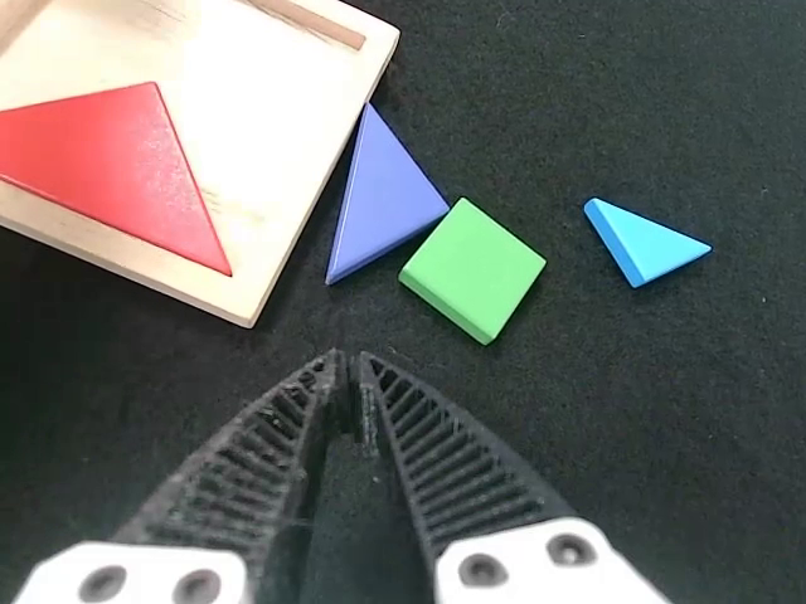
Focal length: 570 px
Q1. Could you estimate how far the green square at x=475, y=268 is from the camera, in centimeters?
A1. 17.9 cm

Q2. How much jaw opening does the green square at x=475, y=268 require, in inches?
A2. 1.4 in

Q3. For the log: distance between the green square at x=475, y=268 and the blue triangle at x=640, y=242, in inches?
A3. 2.5 in

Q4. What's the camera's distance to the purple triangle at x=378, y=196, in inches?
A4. 7.2 in

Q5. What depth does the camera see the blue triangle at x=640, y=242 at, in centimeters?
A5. 19.9 cm

